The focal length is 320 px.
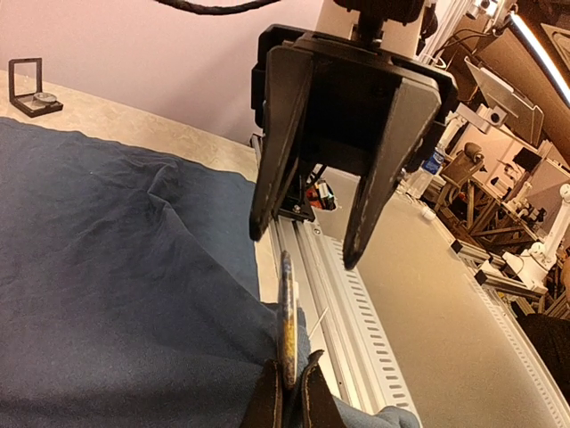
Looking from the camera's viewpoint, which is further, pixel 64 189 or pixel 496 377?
pixel 496 377

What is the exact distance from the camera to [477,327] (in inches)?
17.52

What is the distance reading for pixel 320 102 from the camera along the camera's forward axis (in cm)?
13.9

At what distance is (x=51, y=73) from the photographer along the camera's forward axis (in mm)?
521

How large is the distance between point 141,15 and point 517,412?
0.952m

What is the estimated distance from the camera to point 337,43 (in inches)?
5.52

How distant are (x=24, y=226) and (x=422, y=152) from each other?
0.328 meters

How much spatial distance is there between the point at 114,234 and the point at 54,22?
573mm

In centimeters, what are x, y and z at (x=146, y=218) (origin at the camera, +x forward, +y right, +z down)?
(33.2, -15.7, 0.4)

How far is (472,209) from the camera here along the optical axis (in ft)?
10.762

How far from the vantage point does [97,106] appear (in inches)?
18.95

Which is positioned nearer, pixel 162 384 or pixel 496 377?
pixel 162 384

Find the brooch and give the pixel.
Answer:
[286, 312]

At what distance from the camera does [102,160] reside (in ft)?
1.219

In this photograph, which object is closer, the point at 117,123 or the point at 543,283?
the point at 117,123

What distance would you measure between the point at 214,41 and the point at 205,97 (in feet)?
0.406

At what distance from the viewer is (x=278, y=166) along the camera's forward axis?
4.33 inches

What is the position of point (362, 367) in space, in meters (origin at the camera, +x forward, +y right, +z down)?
(0.282, 0.076, 0.152)
